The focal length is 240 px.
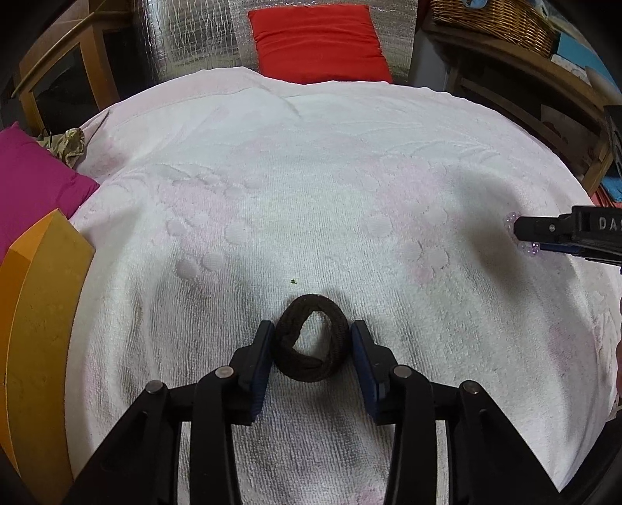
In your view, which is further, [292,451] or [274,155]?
[274,155]

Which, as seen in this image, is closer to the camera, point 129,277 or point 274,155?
point 129,277

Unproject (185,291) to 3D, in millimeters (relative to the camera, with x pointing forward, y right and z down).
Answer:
(135, -78, 15)

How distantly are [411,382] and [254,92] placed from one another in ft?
1.403

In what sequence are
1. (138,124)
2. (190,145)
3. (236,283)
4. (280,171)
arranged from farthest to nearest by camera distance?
1. (138,124)
2. (190,145)
3. (280,171)
4. (236,283)

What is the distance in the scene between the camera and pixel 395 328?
119mm

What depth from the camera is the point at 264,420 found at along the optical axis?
9.5 cm

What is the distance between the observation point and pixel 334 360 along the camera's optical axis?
0.109 metres

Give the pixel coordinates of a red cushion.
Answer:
[317, 43]

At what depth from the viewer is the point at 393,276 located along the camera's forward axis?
5.40 inches

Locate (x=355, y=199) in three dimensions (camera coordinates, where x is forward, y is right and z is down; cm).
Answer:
(17.1, 3.4, -5.1)

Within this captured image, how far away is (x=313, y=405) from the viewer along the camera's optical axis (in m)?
0.099

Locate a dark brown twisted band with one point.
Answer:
[309, 344]

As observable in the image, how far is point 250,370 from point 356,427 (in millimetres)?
58

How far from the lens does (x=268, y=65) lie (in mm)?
479

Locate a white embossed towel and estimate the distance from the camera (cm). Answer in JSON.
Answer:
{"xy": [311, 163], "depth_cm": 19.8}

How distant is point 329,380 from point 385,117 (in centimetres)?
31.5

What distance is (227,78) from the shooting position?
12.87 inches

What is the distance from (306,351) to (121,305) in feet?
0.433

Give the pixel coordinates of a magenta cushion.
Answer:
(35, 171)

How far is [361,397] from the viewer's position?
3.95 inches
